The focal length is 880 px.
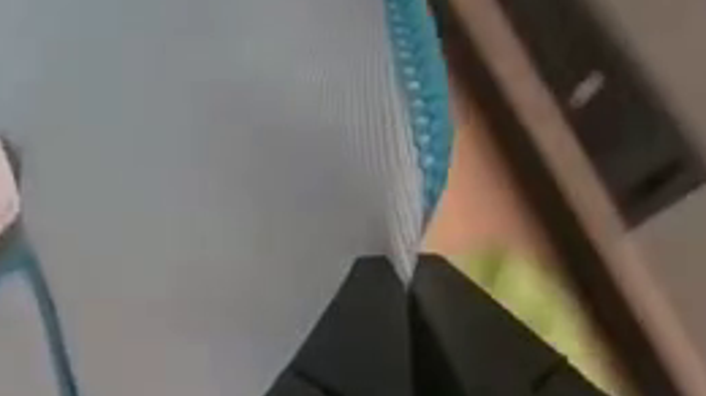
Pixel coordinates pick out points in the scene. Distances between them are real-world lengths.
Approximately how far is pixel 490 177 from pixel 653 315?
10.8cm

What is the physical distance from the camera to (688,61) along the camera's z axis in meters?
1.78

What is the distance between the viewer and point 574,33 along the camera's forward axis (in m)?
0.88

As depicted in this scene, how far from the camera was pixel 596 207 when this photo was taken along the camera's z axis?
0.48m

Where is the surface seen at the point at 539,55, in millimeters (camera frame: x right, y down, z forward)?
(177, -137, 850)

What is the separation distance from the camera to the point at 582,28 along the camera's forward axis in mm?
884

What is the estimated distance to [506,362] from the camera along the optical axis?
3.07 inches

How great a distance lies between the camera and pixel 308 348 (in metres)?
0.08

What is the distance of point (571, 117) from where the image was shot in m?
0.84

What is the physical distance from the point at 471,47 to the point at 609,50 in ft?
1.48

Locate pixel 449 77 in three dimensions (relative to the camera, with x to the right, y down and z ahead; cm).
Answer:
(5.2, -6.7, 48.8)

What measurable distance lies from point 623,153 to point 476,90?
0.41 m

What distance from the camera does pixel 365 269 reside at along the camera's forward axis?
0.10 meters

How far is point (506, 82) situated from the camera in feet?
1.58

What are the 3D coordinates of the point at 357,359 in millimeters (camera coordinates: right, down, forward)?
(0, 14, 78)

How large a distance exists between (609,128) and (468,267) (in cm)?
45.3
